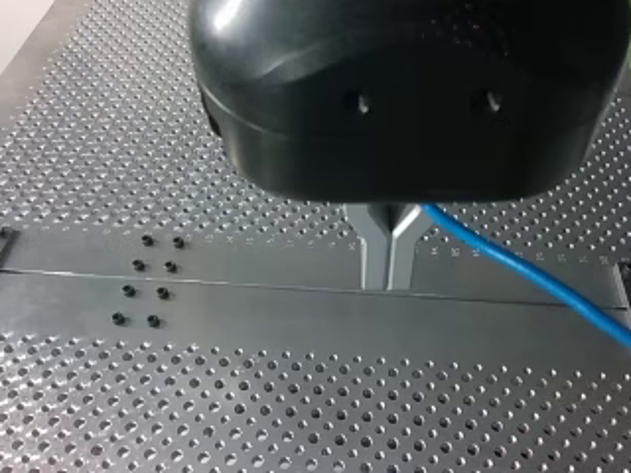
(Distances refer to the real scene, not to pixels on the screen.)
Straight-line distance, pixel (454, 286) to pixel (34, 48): 0.63 m.
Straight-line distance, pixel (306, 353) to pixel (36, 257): 0.28 m.
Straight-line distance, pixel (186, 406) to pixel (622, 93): 0.63 m.
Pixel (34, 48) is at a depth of 0.81 m.
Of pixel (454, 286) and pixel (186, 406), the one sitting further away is pixel (454, 286).
